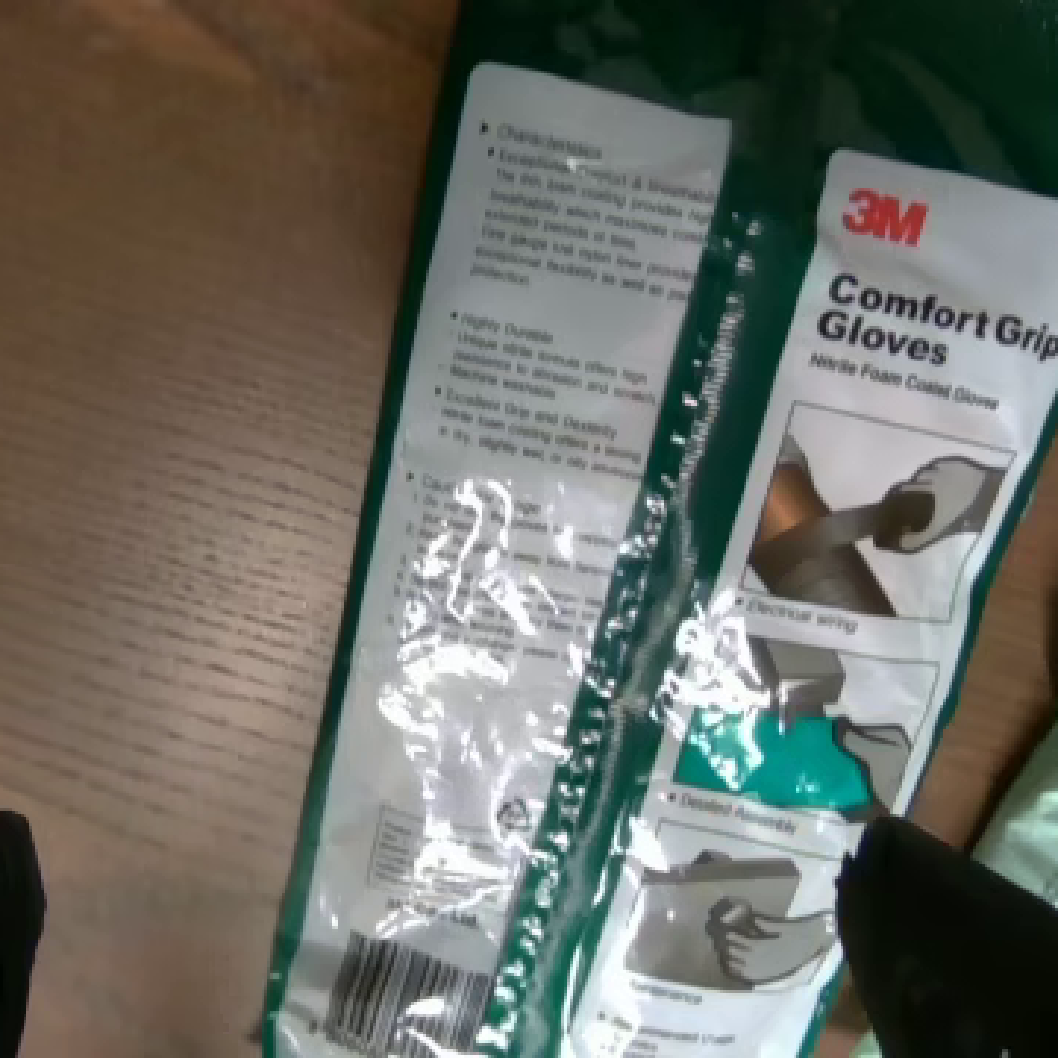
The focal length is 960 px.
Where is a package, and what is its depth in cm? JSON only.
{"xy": [789, 207], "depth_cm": 17.8}
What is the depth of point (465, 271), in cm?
18.5
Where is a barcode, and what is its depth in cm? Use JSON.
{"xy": [404, 1000], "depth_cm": 22.8}
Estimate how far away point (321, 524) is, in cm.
21.4
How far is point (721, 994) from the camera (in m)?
0.22
